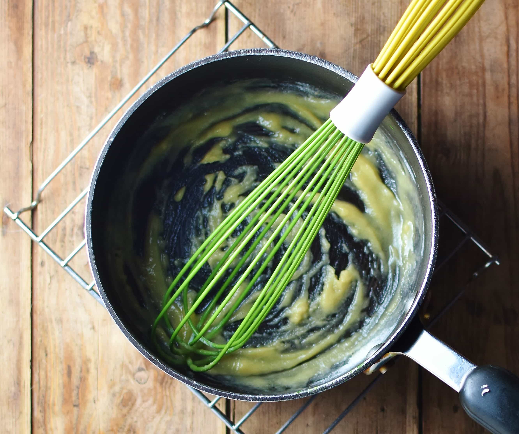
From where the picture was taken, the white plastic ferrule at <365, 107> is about 33.8 cm away.
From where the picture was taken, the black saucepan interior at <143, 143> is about 42.7 cm away.
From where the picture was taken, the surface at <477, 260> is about 43.4 cm away.
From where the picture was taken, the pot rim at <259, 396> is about 36.8 cm away.
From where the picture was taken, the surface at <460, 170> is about 43.6 cm away.
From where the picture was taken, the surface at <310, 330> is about 42.8 cm away.
